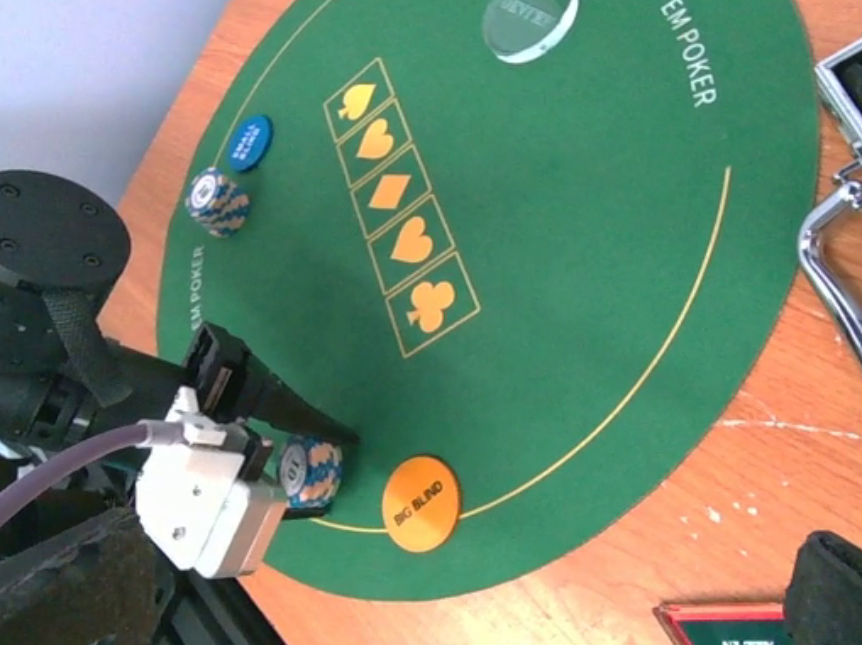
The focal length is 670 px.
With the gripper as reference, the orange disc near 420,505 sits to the left.
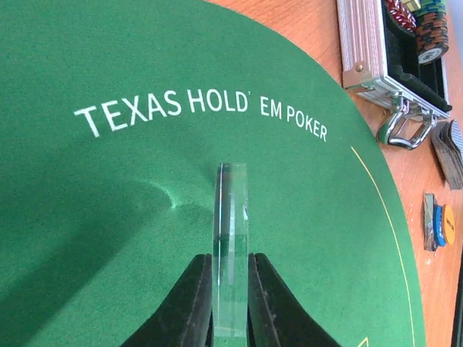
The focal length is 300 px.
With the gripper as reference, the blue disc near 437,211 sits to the right.
